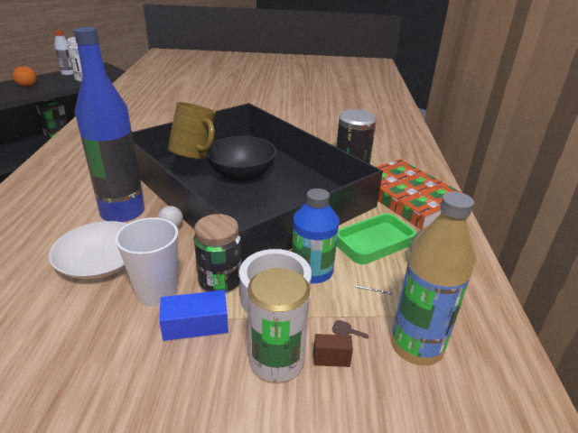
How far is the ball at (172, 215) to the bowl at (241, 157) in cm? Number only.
26.0
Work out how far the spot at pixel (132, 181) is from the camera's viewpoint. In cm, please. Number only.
75.2
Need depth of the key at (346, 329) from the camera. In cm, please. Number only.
59.0
